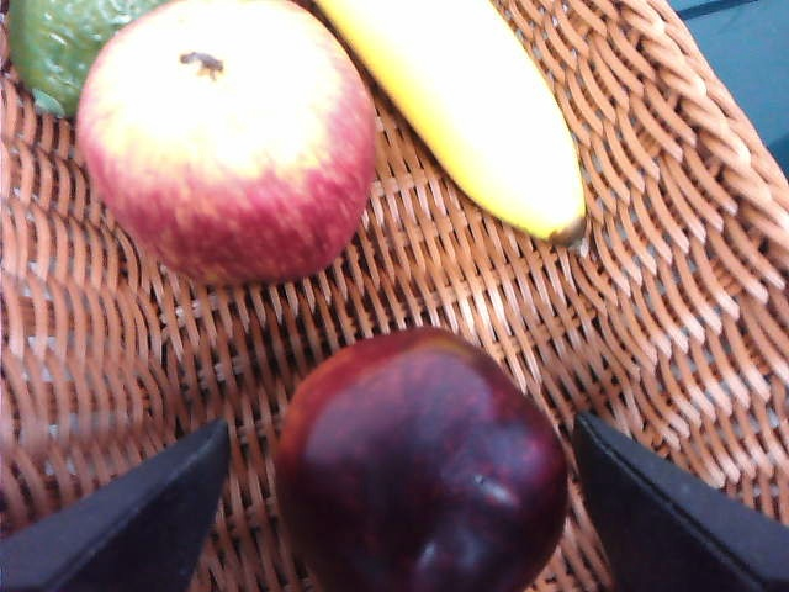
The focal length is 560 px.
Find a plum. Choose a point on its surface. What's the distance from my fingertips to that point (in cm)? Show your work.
Where the fingertips would meet: pixel (408, 431), depth ≈ 12.3 cm
Plum: pixel (419, 464), depth ≈ 10.2 cm
Ahead = object depth − fingertip depth = 10.2 − 12.3 = -2.1 cm
Right of the fingertips ≈ 0.2 cm
Down from the fingertips ≈ 0.1 cm
Total distance = √(ahead² + right² + down²) = √((-2.1)² + 0.2² + 0.1²) = 2.1 cm
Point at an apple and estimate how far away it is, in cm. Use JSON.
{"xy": [228, 136], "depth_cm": 12.1}
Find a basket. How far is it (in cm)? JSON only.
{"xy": [692, 247], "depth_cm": 14.6}
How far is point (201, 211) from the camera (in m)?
0.124
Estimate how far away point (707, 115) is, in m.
0.139
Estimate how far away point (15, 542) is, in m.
0.077
